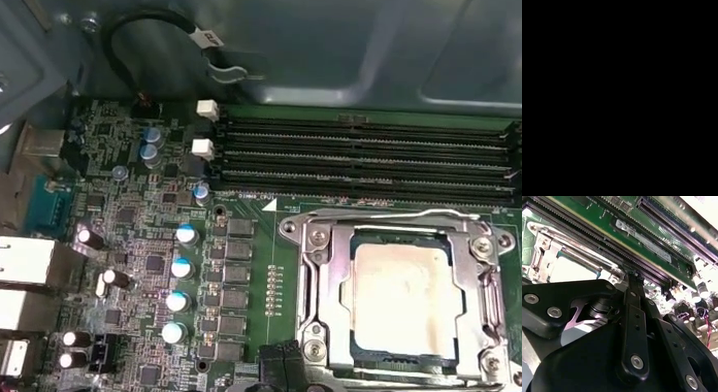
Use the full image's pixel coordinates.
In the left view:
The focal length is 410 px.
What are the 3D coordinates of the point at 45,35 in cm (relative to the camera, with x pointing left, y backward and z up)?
(7.4, -13.9, 5.5)

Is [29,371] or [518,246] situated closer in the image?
[29,371]

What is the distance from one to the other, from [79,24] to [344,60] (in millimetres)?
108

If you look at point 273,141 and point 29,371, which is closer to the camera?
point 29,371

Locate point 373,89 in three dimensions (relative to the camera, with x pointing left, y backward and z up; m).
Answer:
(-0.052, -0.192, 0.050)

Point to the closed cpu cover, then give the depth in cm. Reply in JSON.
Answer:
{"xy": [398, 297], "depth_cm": 16.4}

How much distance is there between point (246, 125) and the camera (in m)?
0.196

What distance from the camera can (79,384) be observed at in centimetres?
16.2

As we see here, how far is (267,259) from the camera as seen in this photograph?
0.586 feet

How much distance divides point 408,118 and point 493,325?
0.099 m

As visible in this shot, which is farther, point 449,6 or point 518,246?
point 518,246

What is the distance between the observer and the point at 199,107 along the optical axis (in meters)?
0.185

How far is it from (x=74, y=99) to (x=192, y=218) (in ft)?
0.292

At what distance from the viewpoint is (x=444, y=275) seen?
167mm

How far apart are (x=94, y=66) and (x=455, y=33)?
0.488 ft

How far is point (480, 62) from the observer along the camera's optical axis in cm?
16.9

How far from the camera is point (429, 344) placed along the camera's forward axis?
0.158 metres

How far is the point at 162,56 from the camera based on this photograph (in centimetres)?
17.7
